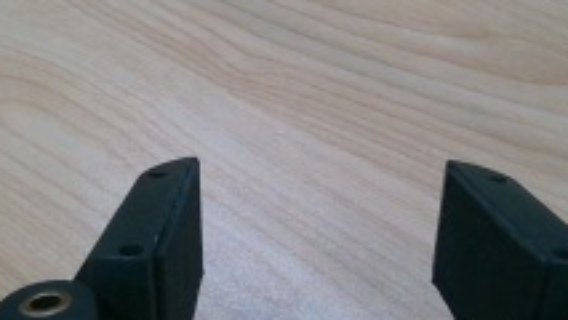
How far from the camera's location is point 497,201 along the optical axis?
87mm

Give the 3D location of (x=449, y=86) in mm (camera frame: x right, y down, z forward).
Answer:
(52, -23, 184)

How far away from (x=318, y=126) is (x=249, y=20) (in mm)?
54

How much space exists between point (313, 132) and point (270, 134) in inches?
0.48

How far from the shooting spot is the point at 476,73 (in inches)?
7.44

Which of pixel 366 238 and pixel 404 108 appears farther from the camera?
pixel 404 108

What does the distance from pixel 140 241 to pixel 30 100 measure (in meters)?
0.108

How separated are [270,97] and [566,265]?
4.49 inches

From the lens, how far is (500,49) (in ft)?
0.653

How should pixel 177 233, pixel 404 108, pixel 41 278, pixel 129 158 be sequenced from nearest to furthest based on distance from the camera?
pixel 177 233
pixel 41 278
pixel 129 158
pixel 404 108

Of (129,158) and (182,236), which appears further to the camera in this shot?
(129,158)

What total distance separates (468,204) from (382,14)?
0.130m

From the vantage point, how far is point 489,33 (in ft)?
0.672

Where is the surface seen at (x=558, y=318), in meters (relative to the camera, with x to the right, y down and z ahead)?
(0.035, 0.020, 0.072)

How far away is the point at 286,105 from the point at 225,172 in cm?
3.2

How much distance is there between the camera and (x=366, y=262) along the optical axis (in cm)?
13.7

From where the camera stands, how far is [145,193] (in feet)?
0.290

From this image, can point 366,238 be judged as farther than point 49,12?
No

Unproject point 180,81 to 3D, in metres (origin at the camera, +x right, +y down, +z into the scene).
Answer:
(-0.031, -0.023, 0.174)

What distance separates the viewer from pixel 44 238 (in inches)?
5.26

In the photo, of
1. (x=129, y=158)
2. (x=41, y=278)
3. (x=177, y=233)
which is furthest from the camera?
(x=129, y=158)

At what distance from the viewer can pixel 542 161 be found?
165 mm

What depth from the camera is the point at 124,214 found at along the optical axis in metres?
0.081
